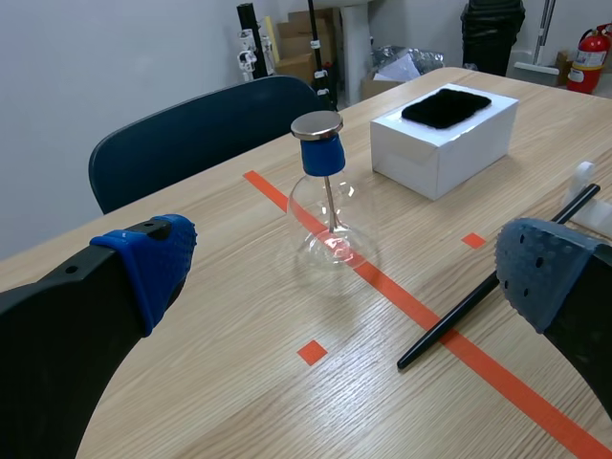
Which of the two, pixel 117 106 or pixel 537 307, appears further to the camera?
pixel 117 106

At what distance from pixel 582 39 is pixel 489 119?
2142 millimetres

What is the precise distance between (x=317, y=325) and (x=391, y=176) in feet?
0.838

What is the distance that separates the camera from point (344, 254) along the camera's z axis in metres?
0.394

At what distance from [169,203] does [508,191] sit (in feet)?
1.519

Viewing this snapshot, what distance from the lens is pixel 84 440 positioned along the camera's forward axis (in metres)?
0.301

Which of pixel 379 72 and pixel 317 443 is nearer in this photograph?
pixel 317 443

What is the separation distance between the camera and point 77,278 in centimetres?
7.4

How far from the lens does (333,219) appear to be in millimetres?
368

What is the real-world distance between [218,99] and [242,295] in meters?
0.426

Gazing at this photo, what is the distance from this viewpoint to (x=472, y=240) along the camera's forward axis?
1.352 ft

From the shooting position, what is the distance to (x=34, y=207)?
4.851 ft

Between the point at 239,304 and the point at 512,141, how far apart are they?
0.462m

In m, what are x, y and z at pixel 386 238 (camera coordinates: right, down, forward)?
(0.089, 0.003, 0.433)

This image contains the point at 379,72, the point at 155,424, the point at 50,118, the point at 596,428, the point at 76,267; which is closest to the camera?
the point at 76,267

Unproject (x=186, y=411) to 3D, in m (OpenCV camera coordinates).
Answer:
(-0.101, 0.145, 0.308)

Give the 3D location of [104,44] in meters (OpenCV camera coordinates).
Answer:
(-0.783, -0.735, 1.423)

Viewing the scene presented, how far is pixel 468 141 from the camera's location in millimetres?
448

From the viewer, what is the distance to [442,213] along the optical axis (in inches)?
17.83

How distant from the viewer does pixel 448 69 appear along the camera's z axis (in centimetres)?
81.7

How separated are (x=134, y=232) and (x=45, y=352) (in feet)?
0.113

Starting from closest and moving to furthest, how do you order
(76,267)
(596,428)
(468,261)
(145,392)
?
(76,267) < (596,428) < (145,392) < (468,261)

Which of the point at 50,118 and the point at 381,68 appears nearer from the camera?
the point at 50,118
